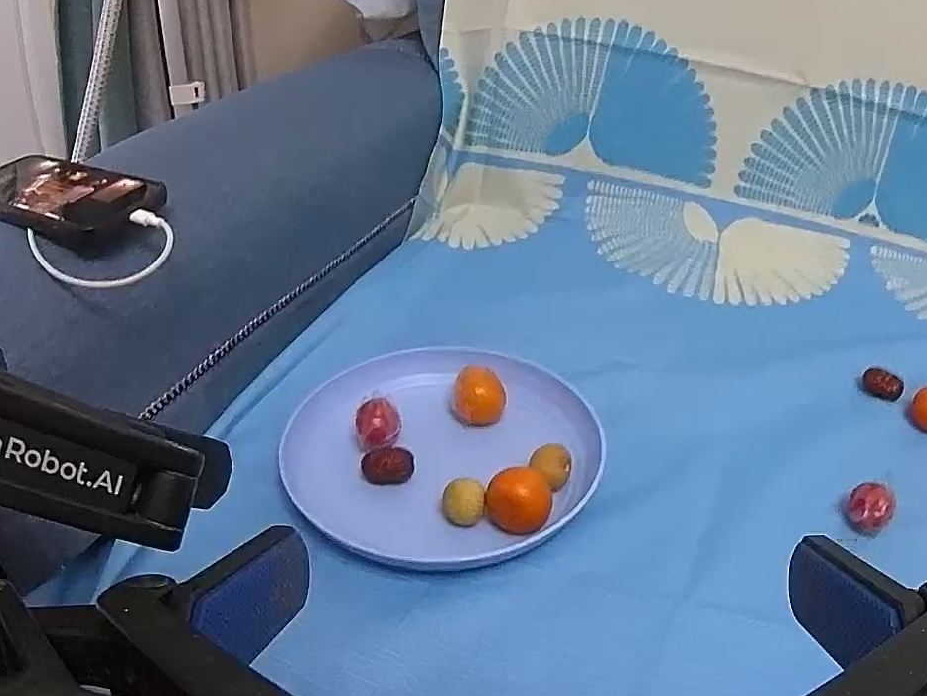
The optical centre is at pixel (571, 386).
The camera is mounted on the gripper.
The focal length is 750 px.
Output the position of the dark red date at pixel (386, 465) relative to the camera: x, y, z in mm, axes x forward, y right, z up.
(434, -98, -62)
